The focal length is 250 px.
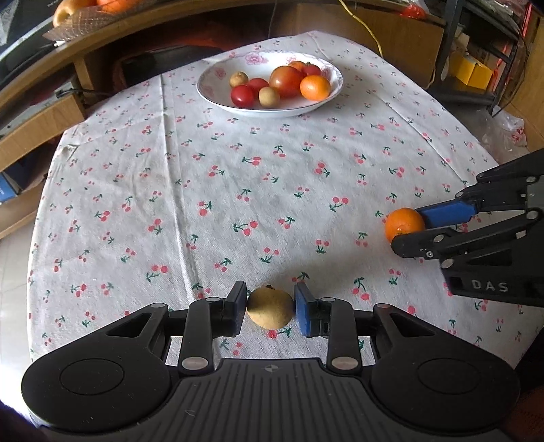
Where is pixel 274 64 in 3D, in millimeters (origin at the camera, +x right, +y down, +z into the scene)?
(5, -249, 325)

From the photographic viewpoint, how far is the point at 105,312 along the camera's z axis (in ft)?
0.53

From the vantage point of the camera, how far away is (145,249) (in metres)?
0.19

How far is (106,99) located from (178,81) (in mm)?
143

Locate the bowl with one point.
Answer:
(211, 97)

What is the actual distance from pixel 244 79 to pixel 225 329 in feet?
0.98

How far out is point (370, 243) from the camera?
0.19 m

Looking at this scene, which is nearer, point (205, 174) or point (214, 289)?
point (214, 289)

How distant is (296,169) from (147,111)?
0.774 ft

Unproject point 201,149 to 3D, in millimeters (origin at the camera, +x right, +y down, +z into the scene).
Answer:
(-74, -85, 252)

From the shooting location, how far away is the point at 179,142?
259 mm

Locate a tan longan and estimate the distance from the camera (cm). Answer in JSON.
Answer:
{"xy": [270, 311], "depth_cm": 14.0}

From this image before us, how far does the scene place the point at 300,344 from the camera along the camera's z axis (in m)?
0.15

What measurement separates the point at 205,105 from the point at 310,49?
24.1 centimetres

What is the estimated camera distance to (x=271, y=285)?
0.18m

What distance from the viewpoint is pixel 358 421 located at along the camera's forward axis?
3.9 centimetres

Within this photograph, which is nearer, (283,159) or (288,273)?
(288,273)

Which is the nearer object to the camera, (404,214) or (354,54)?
(404,214)

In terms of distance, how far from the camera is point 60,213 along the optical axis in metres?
0.21
